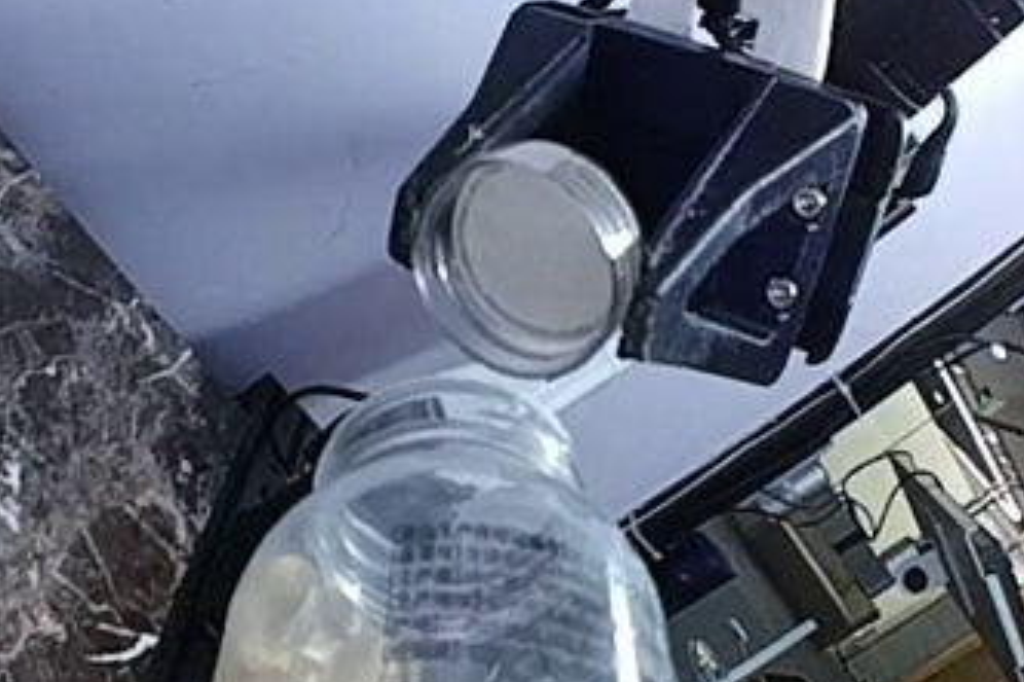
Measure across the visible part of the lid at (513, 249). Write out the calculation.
Actual size ≈ 3.9 cm
Edges: (429, 207), (624, 305)
Size in pixels = √((624 − 429)² + (305 − 207)²) = 218 px
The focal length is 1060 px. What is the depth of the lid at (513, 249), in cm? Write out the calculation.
Depth = focal length × actual size ÷ size in pixels = 1060 × 3.9 ÷ 218 = 19.0 cm
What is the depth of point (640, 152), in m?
0.239
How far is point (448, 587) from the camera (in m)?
0.099
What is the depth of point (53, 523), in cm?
49.7
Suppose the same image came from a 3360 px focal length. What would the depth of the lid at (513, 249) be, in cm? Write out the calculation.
Depth = focal length × actual size ÷ size in pixels = 3360 × 3.9 ÷ 218 = 60.1 cm
